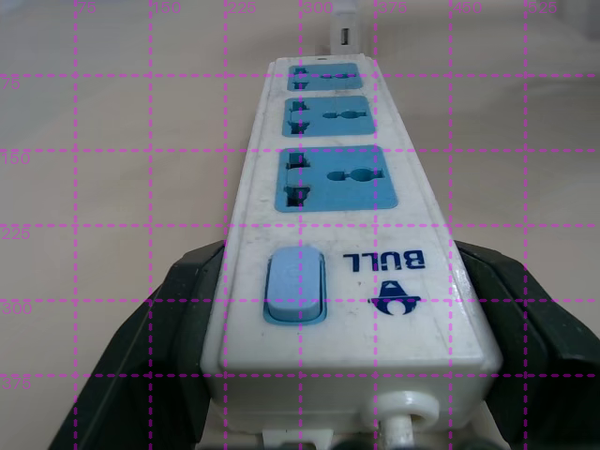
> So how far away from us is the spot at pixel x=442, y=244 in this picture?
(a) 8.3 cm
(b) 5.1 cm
a
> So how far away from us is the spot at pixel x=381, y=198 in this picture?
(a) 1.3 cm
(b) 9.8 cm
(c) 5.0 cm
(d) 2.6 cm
b
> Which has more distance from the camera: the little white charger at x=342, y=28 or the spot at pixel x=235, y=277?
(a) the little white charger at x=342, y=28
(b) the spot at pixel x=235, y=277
a
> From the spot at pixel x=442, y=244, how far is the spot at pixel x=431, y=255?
0.5 cm
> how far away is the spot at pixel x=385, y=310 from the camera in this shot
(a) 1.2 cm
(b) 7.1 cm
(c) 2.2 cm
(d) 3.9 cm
b
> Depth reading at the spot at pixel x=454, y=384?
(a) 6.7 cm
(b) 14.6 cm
a
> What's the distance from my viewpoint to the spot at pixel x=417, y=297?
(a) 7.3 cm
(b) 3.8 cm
a
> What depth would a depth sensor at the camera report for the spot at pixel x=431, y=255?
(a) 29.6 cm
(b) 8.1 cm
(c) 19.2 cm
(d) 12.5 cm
b
